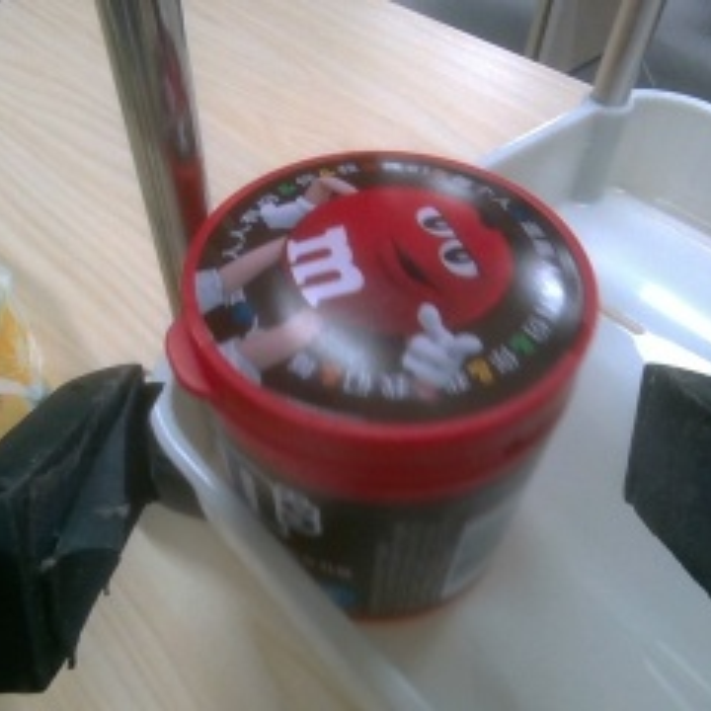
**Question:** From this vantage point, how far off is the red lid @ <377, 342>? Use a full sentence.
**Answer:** The depth of the red lid @ <377, 342> is 93 mm.

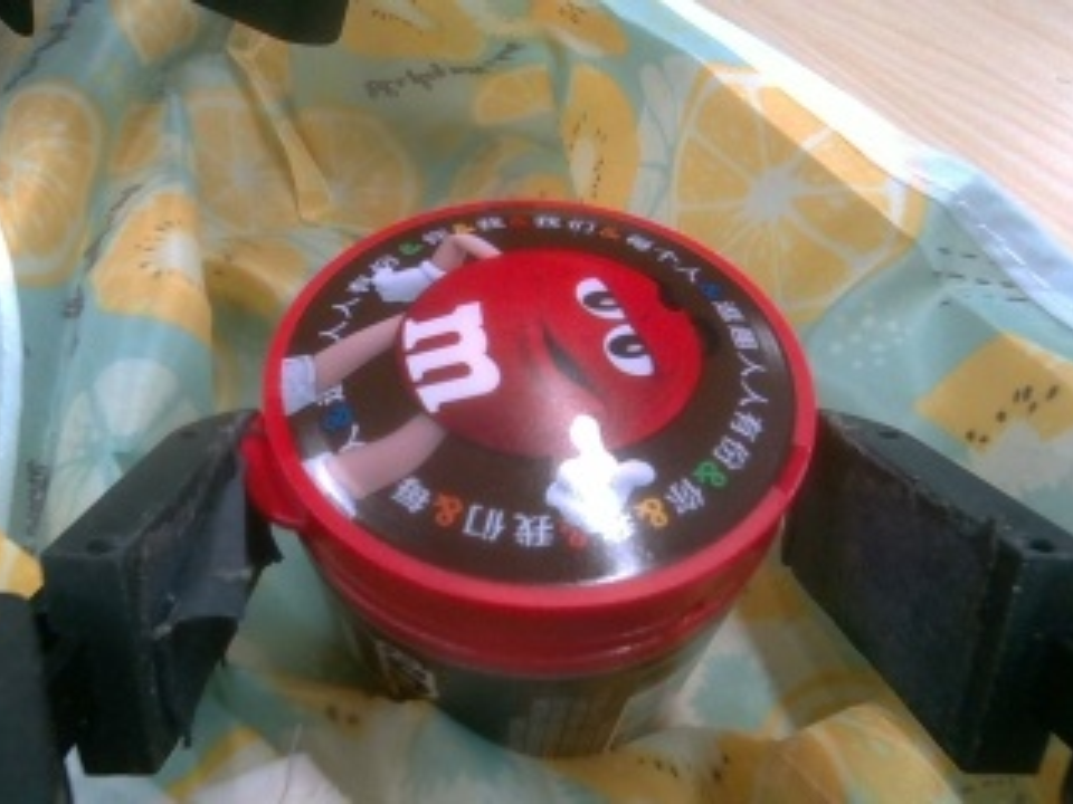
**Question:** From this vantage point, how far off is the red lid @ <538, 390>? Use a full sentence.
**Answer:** The depth of the red lid @ <538, 390> is 80 mm.

